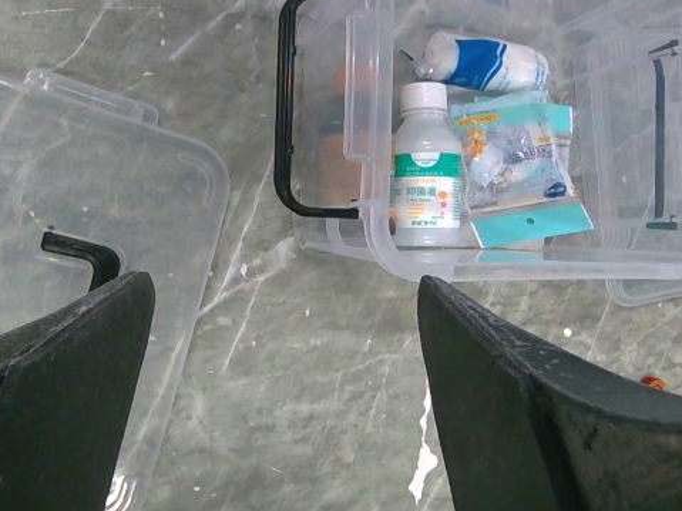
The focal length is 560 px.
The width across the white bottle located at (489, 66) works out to 3.3 centimeters.
